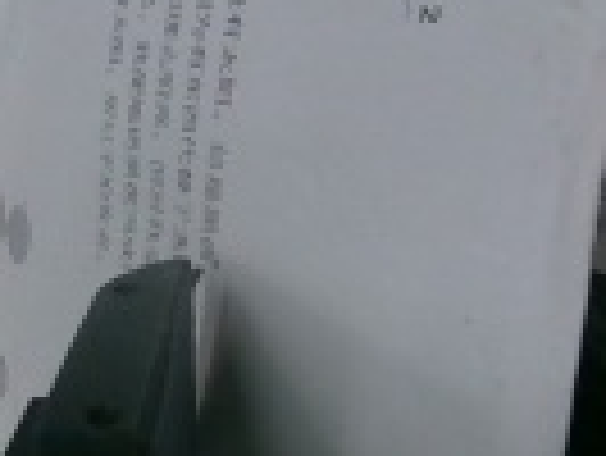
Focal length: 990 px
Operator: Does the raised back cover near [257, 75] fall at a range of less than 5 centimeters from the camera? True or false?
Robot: False.
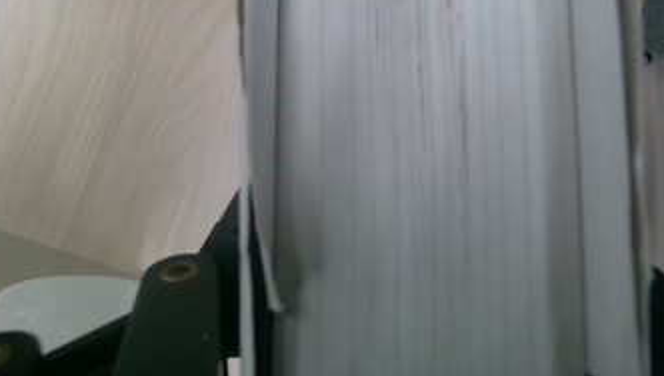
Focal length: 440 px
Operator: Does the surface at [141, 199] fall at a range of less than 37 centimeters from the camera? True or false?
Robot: True.
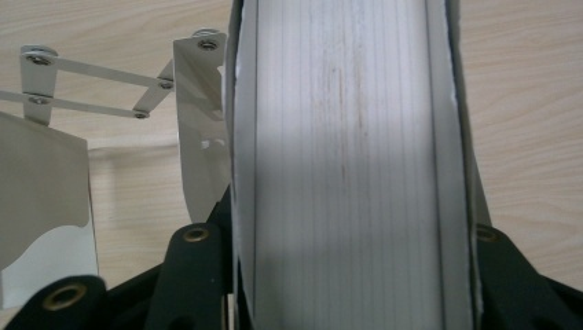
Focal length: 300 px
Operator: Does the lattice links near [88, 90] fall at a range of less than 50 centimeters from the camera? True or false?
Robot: True.
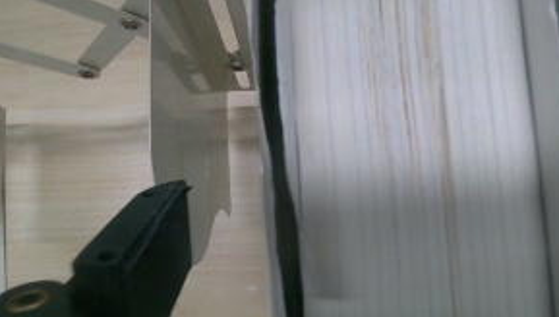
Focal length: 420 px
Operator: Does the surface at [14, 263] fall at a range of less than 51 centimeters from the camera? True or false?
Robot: True.
